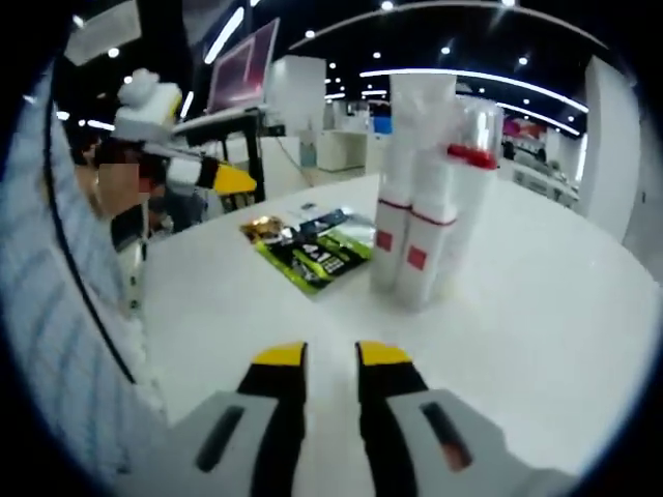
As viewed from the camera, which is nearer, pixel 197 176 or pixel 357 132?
pixel 197 176

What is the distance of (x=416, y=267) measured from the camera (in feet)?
0.489

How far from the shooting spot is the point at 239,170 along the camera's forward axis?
0.197 metres

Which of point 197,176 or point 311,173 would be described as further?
point 311,173

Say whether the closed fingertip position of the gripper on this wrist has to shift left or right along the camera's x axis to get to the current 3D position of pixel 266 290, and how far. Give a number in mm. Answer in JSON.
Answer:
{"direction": "left", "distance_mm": 74}

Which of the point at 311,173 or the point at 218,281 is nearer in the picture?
the point at 218,281

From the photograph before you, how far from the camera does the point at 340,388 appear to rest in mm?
118

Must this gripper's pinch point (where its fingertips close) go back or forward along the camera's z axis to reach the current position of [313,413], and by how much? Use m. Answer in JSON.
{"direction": "back", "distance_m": 0.024}

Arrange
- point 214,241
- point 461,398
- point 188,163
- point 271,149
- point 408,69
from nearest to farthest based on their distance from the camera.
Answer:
1. point 461,398
2. point 188,163
3. point 214,241
4. point 271,149
5. point 408,69

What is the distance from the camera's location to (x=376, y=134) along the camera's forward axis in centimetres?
255.0

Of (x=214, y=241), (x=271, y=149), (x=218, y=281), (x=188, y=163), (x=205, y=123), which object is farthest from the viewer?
(x=271, y=149)

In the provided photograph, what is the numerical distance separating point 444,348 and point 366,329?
6.5cm

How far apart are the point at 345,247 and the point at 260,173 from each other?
21.44 inches

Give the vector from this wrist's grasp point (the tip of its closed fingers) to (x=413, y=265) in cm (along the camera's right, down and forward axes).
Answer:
(4.8, -4.2, 2.3)

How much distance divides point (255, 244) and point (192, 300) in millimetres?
111

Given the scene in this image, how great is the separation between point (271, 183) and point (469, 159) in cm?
198.9

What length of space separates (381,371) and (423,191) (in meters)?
0.109

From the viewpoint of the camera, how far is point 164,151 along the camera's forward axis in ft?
0.467

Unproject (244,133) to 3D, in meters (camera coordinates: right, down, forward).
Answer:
(-0.267, -0.348, 0.558)

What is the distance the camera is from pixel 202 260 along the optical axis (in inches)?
9.40

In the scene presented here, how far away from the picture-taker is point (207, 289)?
0.196 m

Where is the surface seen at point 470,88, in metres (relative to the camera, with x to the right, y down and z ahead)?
(3.203, -3.668, 3.213)

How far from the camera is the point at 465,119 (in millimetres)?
112

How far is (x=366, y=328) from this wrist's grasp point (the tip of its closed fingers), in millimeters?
37

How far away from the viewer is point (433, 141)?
5.38 inches

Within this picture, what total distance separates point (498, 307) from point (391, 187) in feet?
0.529

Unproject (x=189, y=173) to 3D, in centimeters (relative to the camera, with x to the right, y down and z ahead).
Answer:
(-13.6, -7.0, 16.4)
